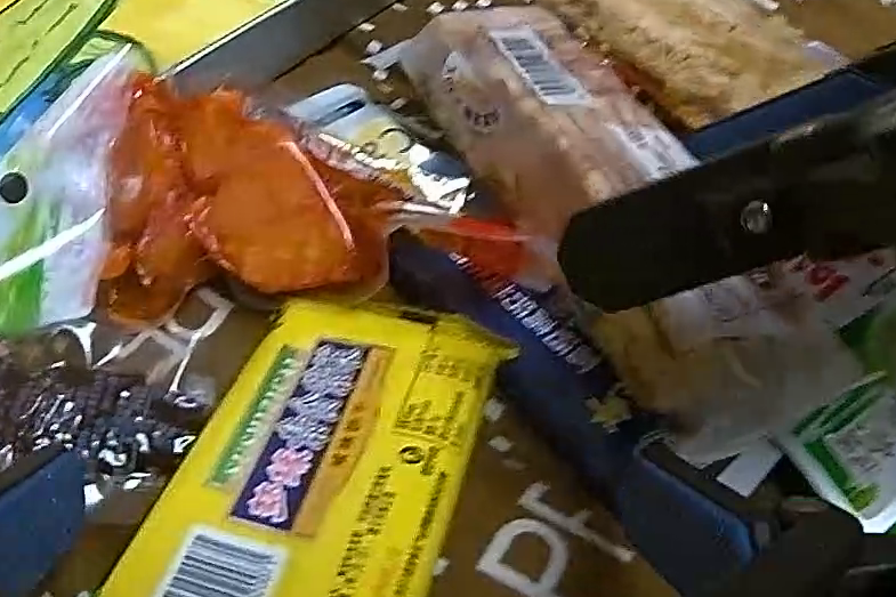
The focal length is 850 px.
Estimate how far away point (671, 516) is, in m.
0.113
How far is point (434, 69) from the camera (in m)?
0.215
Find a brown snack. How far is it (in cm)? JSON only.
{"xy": [692, 42], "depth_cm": 22.7}
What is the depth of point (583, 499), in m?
0.161
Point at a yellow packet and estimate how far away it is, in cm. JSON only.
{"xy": [287, 553], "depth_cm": 13.3}
